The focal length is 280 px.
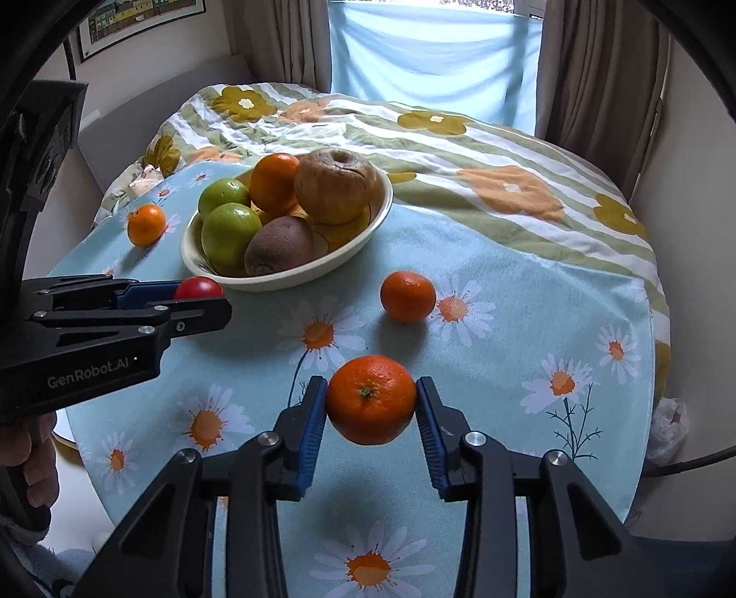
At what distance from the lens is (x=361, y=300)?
0.205 m

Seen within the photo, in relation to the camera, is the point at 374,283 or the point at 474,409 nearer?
the point at 474,409

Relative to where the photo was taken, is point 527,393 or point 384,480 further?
point 527,393

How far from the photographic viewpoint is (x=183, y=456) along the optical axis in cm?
6.0

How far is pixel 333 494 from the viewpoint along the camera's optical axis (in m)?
0.133

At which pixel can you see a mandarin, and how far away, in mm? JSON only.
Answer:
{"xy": [371, 398], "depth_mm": 101}

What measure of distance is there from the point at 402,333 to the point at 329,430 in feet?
0.260

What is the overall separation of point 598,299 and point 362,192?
23.1 cm

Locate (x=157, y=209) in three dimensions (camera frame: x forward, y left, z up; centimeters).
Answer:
(26.2, 26.5, 13.2)

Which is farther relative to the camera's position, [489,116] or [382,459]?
[489,116]

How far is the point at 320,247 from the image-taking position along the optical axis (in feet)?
0.755

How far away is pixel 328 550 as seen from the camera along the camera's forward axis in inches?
4.47

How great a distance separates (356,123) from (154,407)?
3.286 ft

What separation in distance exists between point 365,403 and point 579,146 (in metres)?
1.403

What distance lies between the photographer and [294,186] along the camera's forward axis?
21.6cm

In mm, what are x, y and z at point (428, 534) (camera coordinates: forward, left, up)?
(117, -33, -120)

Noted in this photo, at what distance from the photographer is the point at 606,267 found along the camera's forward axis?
0.417m

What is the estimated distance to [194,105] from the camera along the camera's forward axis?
815 mm
